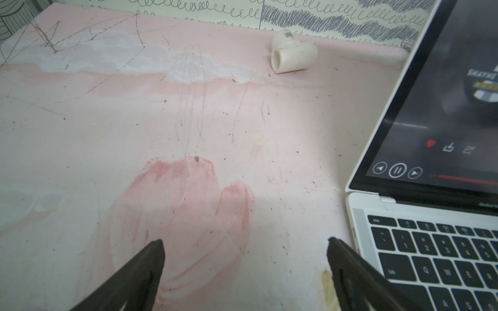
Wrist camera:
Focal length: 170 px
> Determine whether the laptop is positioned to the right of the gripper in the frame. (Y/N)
Y.
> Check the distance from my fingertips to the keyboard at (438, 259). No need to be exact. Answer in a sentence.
That's about 16 cm.
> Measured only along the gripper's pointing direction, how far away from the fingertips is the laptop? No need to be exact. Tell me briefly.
Looks like 7 cm.
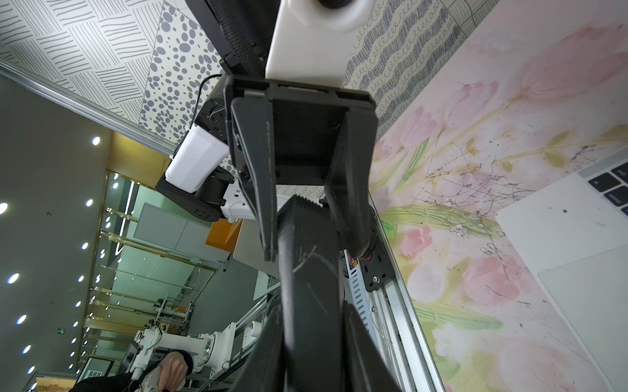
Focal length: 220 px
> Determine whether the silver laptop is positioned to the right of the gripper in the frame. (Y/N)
Y.
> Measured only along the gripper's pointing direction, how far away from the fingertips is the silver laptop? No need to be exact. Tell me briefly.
Looks like 15 cm.
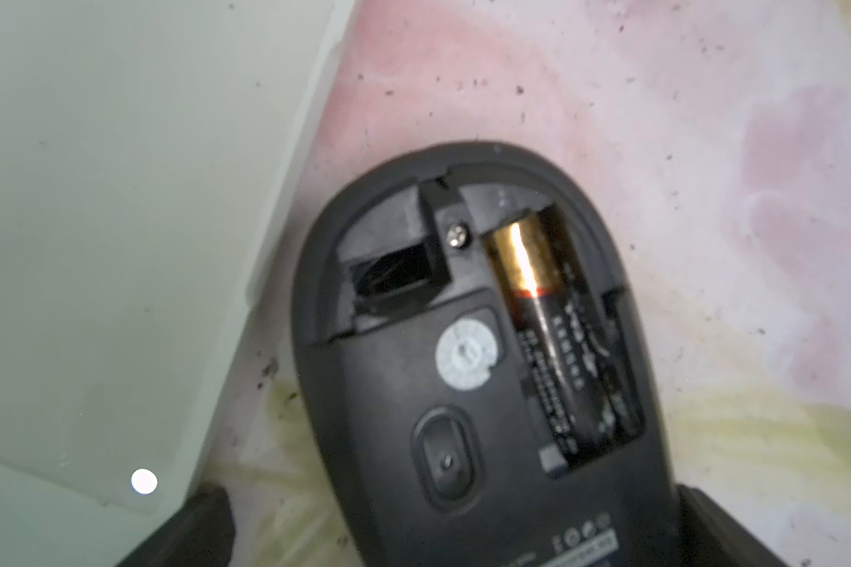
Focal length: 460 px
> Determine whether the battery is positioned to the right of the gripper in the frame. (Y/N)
Y.
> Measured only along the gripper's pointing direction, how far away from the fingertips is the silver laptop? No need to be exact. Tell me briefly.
Looks like 4 cm.
